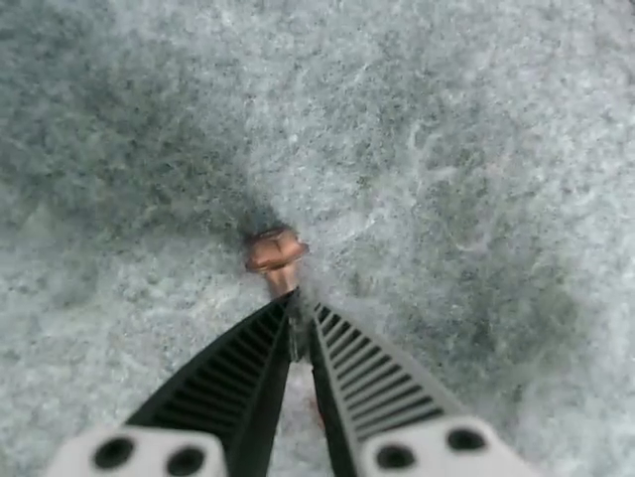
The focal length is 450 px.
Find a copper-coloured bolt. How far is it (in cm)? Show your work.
Position in the image: (276, 254)
Edges: (255, 234), (298, 279)
Size in pixels = √((298 - 255)² + (279 - 234)²) = 62 px
Real size ≈ 2.0 cm
Depth = focal length · real size / size in pixels = 450 · 2.0 / 62 = 14.5 cm
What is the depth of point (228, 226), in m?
0.14
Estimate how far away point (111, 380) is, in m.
0.14
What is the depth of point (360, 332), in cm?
10.5
